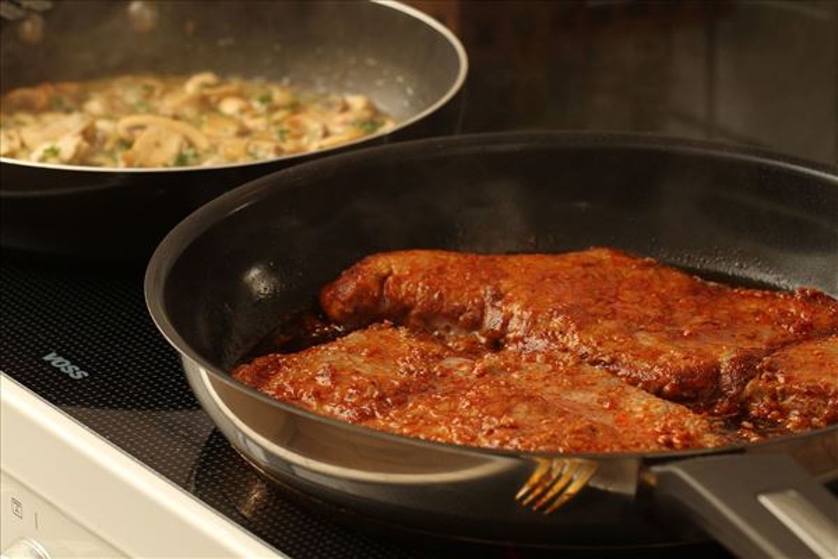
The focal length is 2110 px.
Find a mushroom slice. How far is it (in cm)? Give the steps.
Pixel: (164, 125)
Edge pixels: (119, 120), (208, 140)
Size in the image = √((208 - 119)² + (140 - 120)²) = 91 px
Real size ≈ 4.1 cm
Depth = focal length · real size / size in the image = 2110 · 4.1 / 91 = 95.1 cm
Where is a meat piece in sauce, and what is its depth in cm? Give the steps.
Pixel: (476, 396)
Edge pixels: (242, 366), (719, 438)
Size in the image = √((719 - 242)² + (438 - 366)²) = 482 px
Real size ≈ 16.3 cm
Depth = focal length · real size / size in the image = 2110 · 16.3 / 482 = 71.4 cm
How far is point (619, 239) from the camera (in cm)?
85.5
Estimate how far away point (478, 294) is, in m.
0.793
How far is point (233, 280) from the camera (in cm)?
79.7
